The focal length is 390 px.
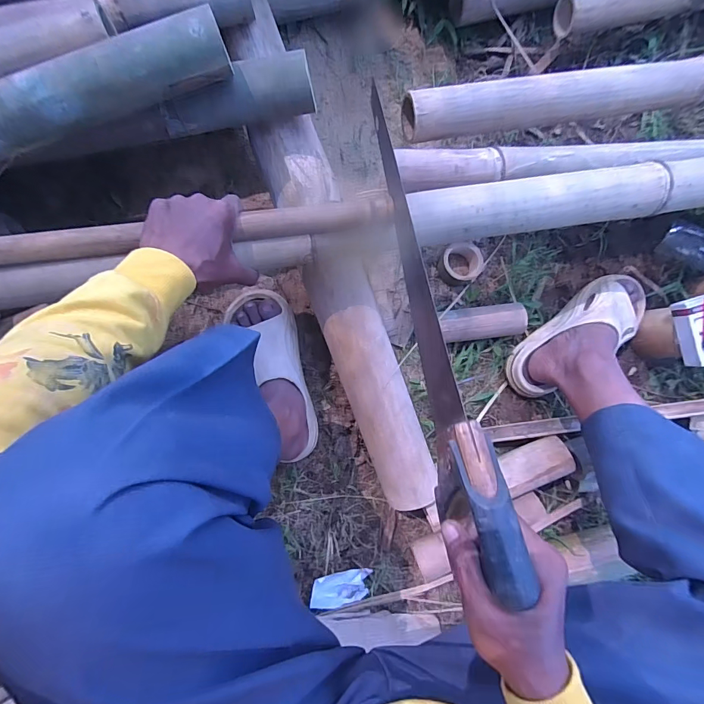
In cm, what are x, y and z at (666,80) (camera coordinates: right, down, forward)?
(42.0, -36.3, 52.0)

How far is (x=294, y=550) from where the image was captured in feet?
1.994

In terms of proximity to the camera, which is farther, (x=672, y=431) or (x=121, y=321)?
(x=672, y=431)

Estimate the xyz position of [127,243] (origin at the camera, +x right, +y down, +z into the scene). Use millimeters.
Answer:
(-231, -112, 400)

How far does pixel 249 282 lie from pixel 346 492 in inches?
15.00

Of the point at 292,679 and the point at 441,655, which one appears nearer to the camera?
the point at 292,679

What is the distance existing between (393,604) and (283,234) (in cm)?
59.6

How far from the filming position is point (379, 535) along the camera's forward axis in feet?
2.106

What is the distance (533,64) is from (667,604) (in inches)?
31.54

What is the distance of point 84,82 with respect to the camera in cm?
36.2

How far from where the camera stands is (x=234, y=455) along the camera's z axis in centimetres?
28.3

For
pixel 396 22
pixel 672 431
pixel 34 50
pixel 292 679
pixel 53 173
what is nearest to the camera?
pixel 292 679

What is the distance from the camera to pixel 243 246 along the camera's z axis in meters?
0.416

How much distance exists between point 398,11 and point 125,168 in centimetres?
52.5

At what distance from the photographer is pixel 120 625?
0.540ft

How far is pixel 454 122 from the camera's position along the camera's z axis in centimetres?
50.8

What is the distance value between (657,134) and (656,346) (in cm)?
36.8

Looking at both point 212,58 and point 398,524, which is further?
point 398,524

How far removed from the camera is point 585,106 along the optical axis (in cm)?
52.3

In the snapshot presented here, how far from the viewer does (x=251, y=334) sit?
1.255 feet

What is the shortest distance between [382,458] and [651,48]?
2.735 ft

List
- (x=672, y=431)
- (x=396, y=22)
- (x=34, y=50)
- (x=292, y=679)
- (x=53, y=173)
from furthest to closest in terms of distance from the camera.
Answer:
(x=396, y=22)
(x=53, y=173)
(x=672, y=431)
(x=34, y=50)
(x=292, y=679)

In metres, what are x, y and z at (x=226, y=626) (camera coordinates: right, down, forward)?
(-0.069, 0.150, 0.214)
